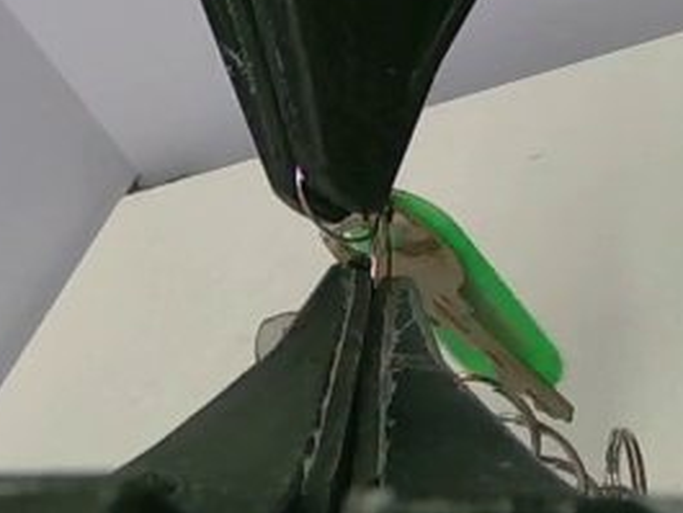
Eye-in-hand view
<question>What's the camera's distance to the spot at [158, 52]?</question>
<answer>926 millimeters</answer>
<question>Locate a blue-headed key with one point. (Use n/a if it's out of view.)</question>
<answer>n/a</answer>
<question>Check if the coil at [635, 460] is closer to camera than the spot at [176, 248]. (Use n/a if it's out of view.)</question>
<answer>Yes</answer>
